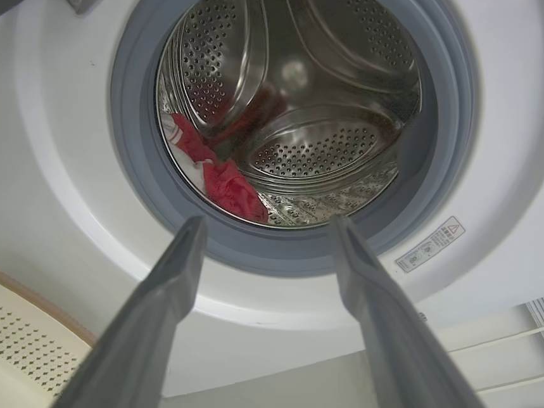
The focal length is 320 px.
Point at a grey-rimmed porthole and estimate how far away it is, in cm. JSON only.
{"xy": [330, 76], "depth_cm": 62.6}
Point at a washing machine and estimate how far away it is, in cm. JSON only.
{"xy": [431, 111], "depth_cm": 29.4}
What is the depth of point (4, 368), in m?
0.419
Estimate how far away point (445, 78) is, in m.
0.258
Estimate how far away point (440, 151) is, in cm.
29.4
